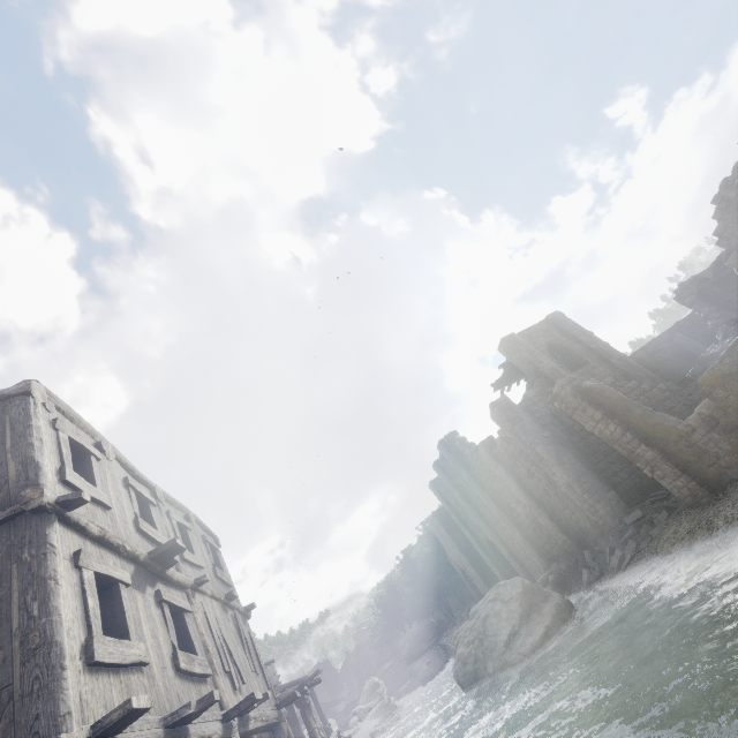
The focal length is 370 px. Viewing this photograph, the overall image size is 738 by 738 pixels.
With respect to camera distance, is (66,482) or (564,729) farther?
(564,729)

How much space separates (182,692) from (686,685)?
1037 centimetres

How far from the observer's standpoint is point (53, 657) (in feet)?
12.5

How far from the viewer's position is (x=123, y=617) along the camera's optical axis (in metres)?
5.38

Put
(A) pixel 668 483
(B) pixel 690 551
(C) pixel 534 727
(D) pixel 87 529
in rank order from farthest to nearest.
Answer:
(A) pixel 668 483 > (B) pixel 690 551 > (C) pixel 534 727 > (D) pixel 87 529

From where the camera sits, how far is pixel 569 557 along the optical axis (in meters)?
23.8

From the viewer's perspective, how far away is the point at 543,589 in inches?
717

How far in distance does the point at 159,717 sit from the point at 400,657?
84288 millimetres

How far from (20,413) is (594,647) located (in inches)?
755

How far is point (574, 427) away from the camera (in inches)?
889

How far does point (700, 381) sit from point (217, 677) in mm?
17127

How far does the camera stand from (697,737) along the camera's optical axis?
21.6 feet

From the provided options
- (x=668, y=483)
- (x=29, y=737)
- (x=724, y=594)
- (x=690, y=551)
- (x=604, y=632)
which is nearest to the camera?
(x=29, y=737)

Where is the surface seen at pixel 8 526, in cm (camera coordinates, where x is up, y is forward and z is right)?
(-201, 471, -460)

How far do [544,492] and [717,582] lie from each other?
1312 centimetres

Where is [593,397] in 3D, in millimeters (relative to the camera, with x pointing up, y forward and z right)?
(-1347, 17594, 10694)

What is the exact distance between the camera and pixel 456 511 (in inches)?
1506

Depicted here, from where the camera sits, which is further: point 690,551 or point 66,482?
point 690,551

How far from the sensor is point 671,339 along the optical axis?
2720cm

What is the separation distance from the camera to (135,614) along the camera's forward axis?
5.79 meters

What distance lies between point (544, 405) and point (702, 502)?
377 inches

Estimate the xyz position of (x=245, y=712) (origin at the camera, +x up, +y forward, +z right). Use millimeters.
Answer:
(-6660, 7164, -2407)
